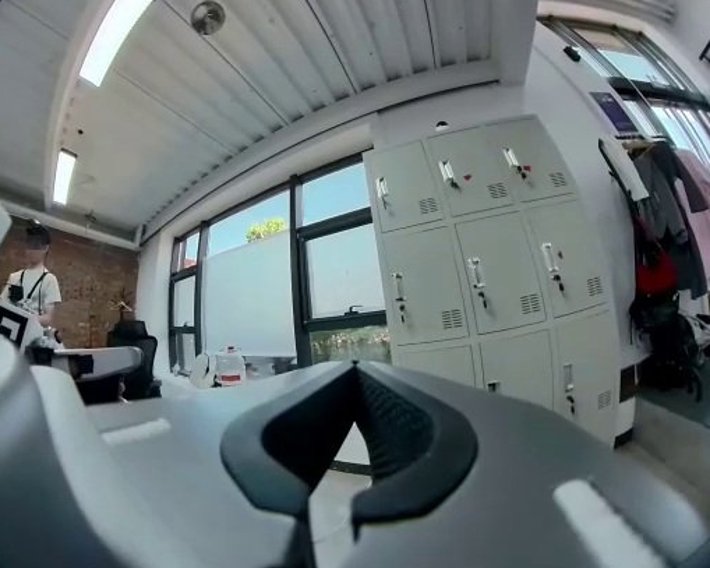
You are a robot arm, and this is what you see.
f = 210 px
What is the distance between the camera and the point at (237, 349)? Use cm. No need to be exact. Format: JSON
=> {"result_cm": 194}
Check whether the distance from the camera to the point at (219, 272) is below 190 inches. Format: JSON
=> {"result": true}
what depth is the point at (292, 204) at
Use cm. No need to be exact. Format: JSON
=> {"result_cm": 194}
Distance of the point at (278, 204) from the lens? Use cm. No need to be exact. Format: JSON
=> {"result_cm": 214}
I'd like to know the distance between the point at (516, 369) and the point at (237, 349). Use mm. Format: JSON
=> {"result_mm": 2198}
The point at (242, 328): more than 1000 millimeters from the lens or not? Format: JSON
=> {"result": true}
